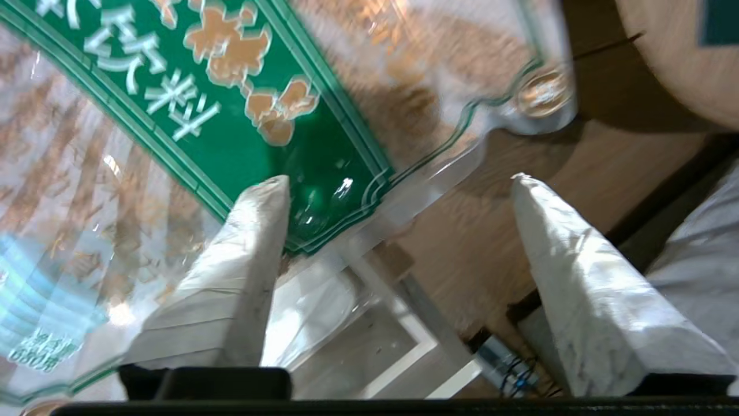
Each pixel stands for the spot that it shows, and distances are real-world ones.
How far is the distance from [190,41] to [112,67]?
2.3 centimetres

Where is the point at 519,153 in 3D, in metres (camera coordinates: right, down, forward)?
(0.370, -0.131, 0.936)

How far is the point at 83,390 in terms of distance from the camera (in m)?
0.163

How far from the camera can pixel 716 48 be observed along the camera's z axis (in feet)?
1.240

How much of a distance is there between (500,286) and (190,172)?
100.4 cm

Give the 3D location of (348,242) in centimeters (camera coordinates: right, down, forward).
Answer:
(-1.0, 1.5, 15.3)

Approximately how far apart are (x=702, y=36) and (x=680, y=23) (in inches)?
1.15

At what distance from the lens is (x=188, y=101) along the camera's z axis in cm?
11.6

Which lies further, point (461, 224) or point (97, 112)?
point (461, 224)

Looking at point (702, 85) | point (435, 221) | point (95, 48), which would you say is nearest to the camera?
point (95, 48)

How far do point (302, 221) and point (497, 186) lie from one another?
87.5 centimetres

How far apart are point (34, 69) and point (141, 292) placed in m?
0.084

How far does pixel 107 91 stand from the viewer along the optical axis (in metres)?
0.109

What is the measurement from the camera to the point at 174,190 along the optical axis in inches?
5.08

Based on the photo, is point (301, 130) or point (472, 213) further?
point (472, 213)

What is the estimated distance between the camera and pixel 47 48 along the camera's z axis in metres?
0.100

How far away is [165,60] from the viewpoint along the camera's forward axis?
0.355 feet

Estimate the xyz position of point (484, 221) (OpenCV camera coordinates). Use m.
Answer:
(0.292, 0.038, 0.966)

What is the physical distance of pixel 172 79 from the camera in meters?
0.111

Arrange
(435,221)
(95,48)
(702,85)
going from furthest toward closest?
(435,221)
(702,85)
(95,48)

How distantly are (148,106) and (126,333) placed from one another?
3.97 inches

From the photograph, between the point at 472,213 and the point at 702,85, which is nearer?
the point at 702,85

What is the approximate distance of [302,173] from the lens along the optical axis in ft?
0.453
